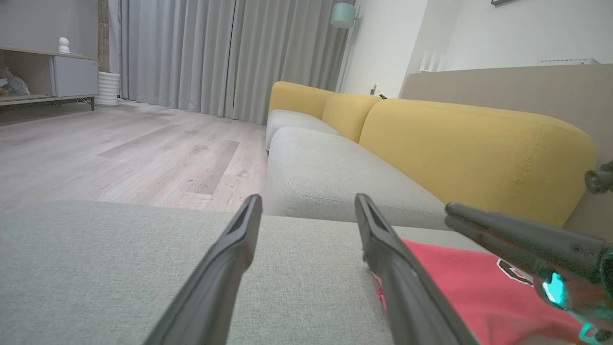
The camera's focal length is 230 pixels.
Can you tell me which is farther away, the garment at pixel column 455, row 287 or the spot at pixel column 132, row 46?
the spot at pixel column 132, row 46
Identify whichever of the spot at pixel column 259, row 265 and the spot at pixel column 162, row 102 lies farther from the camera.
the spot at pixel column 162, row 102
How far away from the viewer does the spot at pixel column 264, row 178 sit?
approximately 1.52 meters
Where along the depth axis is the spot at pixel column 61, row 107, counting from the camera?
approximately 2.07 meters
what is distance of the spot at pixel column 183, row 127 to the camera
approximately 2.33 meters
